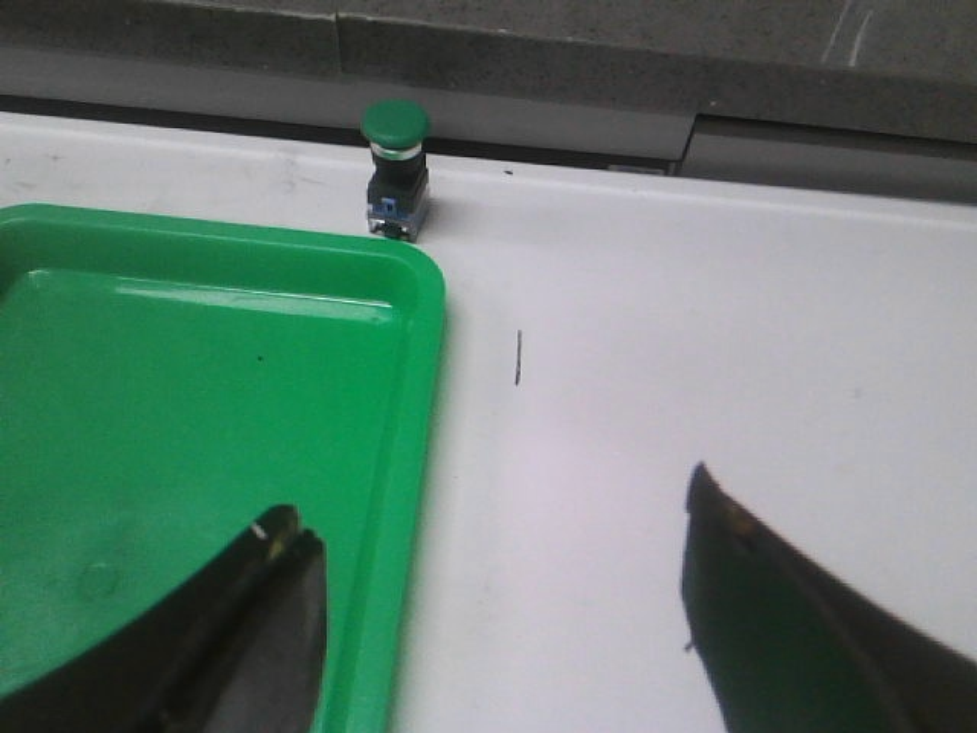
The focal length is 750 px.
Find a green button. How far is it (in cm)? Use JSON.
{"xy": [394, 122], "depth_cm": 41.6}
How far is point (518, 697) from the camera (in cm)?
30.8
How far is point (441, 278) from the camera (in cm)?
41.1
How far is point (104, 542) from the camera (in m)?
0.334
